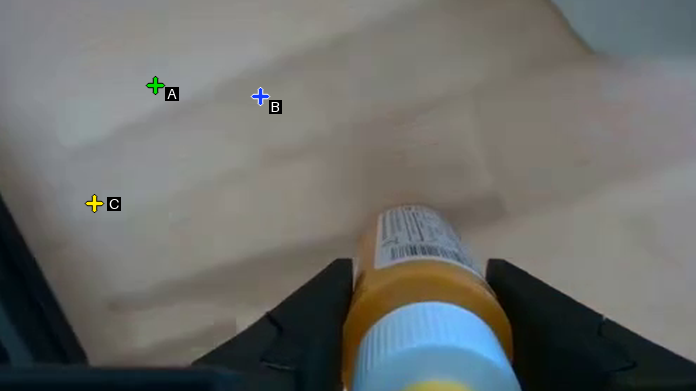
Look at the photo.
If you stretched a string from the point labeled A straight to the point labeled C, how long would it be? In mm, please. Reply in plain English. 47 millimeters or so.
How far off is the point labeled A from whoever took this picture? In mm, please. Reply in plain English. That's 155 millimeters.
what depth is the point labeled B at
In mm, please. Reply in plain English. I'd estimate 154 millimeters.
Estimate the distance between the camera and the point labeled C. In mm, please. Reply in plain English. Depth: 164 millimeters.
